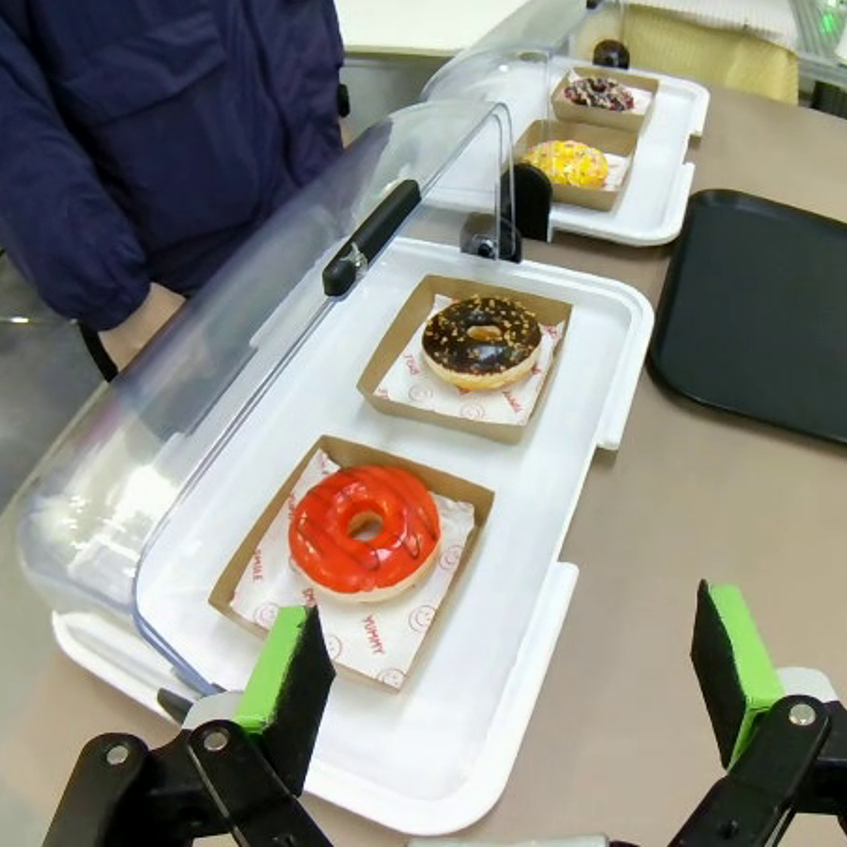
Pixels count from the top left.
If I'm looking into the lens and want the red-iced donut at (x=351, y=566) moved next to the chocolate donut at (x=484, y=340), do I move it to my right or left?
left
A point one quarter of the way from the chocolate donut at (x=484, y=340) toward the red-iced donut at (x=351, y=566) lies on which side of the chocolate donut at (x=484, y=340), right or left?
left
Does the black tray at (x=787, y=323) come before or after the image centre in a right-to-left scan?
before
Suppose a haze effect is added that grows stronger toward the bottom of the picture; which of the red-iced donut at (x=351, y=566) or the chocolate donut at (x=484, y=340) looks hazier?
the red-iced donut
